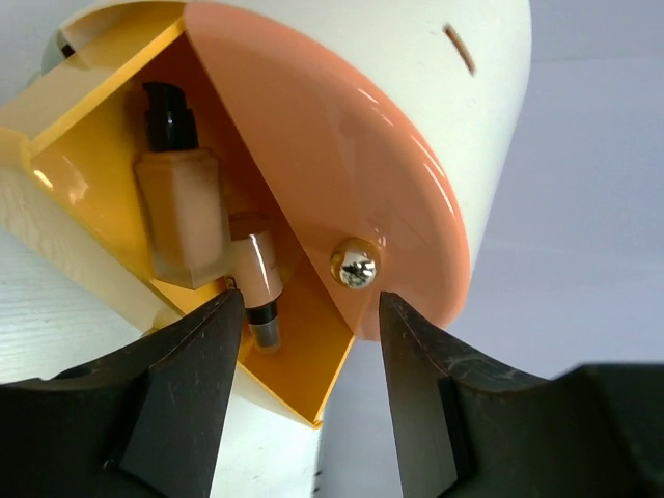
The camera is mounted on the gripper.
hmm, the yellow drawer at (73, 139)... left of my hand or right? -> left
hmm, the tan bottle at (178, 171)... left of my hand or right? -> left
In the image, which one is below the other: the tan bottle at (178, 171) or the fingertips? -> the fingertips
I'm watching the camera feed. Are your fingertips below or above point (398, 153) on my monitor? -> below
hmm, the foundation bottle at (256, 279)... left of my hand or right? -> left
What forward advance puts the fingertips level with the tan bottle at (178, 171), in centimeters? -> 7.0
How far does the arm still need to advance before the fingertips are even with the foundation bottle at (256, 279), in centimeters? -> 6.3
